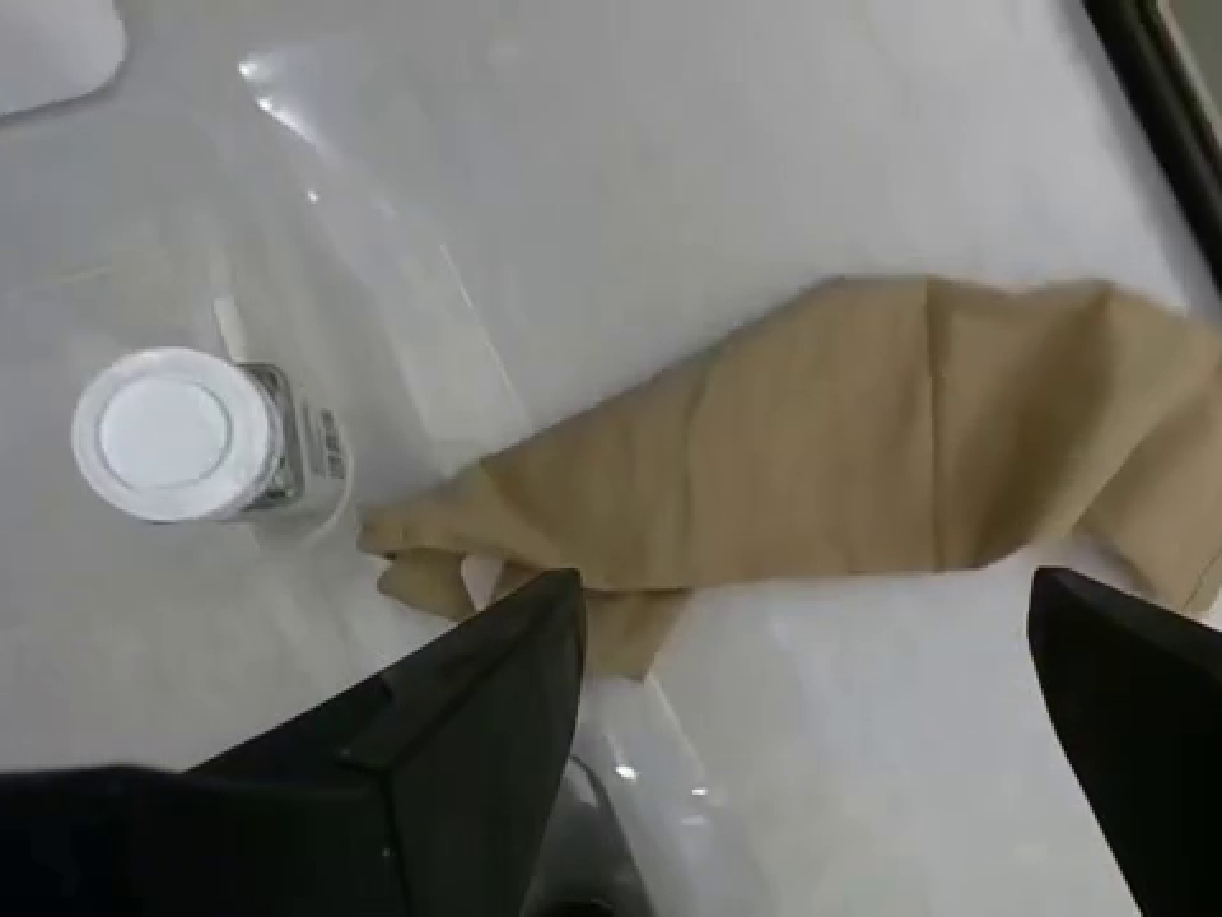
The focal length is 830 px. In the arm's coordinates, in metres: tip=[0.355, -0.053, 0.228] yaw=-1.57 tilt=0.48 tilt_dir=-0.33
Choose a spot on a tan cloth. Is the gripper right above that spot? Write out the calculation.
Tan cloth: at (930, 459)
Spot straight below the gripper: (668, 561)
Error right in the picture ≈ 0.110 m
Error up in the picture ≈ 0.043 m
Picture right, in the arm's axes = (cos(yaw), sin(yaw)) = (cos(-1.57), sin(-1.57)) = (0.001, -1.000)
Picture up, in the arm's axes = (-sin(yaw), cos(yaw)) = (1.000, 0.001)
Move = error right * picture right + error up * picture up = 0.110 * (0.001, -1.000) + 0.043 * (1.000, 0.001) = (0.043, -0.110) m
Goal = tip + move = (0.355, -0.053) + (0.043, -0.110) = (0.398, -0.163) m
Distance to move = sqrt(0.043^2 + (-0.110)^2) = 0.118 m
Lined up (within 0.02 m)? 0.118 >= 0.02, so no
